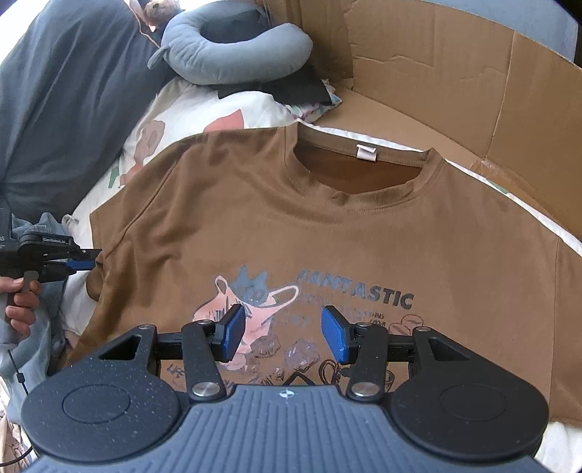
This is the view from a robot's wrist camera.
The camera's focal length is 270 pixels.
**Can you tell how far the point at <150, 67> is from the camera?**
14.2 in, roughly.

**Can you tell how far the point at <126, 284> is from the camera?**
11.9 in, roughly.

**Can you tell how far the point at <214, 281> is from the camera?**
11.4 in, roughly.

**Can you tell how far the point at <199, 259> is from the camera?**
12.0 in, roughly.

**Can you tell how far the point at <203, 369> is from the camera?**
2.5 in, roughly.

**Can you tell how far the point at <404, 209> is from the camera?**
11.2 in, roughly.

